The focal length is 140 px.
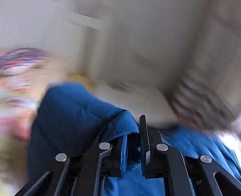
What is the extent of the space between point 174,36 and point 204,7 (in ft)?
1.27

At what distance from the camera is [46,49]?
95.0cm

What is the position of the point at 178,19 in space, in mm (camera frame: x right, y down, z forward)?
(440, -605, 889)

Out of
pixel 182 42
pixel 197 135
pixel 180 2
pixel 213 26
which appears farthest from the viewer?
pixel 182 42

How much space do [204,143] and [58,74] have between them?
889mm

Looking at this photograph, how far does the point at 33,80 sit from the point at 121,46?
659 mm

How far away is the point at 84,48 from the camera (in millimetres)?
978

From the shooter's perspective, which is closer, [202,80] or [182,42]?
[202,80]

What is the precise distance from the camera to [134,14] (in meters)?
0.88

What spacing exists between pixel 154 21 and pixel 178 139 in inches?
34.01

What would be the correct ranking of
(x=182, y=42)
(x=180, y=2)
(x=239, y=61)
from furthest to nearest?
(x=182, y=42) → (x=180, y=2) → (x=239, y=61)

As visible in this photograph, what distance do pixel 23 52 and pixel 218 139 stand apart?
118.3 cm

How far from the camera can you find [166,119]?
2.696 ft

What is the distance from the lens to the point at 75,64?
103.2cm

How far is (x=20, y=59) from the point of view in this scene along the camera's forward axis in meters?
0.66

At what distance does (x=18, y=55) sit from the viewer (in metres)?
0.69

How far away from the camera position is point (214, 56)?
0.73 m

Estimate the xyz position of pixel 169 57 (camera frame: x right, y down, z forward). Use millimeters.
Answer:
(397, -324, 1050)

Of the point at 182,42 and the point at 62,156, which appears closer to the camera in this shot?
the point at 62,156

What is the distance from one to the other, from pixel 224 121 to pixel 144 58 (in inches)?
29.04

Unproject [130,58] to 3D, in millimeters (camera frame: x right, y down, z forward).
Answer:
(74, -301, 1048)

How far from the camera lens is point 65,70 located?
0.96 metres

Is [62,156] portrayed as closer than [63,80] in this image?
Yes
